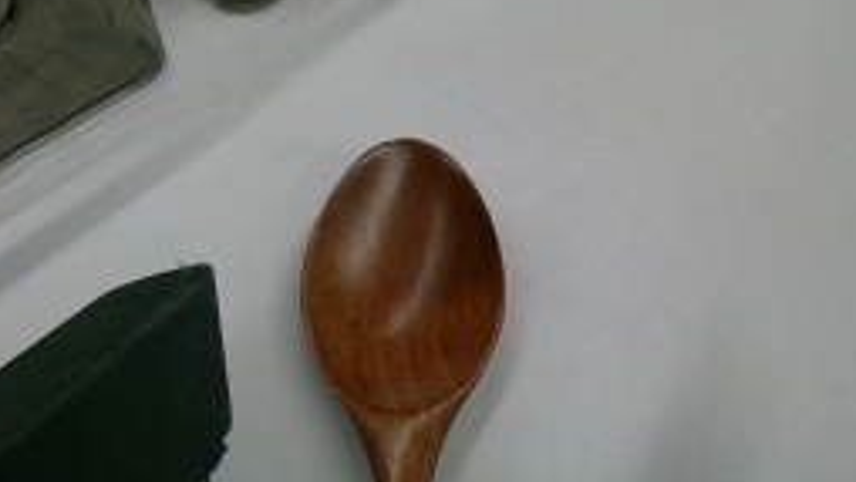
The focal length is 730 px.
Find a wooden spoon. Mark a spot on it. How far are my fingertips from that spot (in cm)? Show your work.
Where the fingertips would meet: at (577, 291), depth: about 11.4 cm
Wooden spoon: at (402, 278), depth: about 15.4 cm
Forward = object depth - fingertip depth = 15.4 - 11.4 = 4.0 cm
Right of the fingertips: about -3.3 cm
Down from the fingertips: about 0.0 cm
Distance = sqrt(forward^2 + right^2 + down^2) = sqrt(4.0^2 + (-3.3)^2 + 0.0^2) = 5.2 cm
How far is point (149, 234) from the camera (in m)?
0.170
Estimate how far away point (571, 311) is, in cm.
16.9
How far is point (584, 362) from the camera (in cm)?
16.1
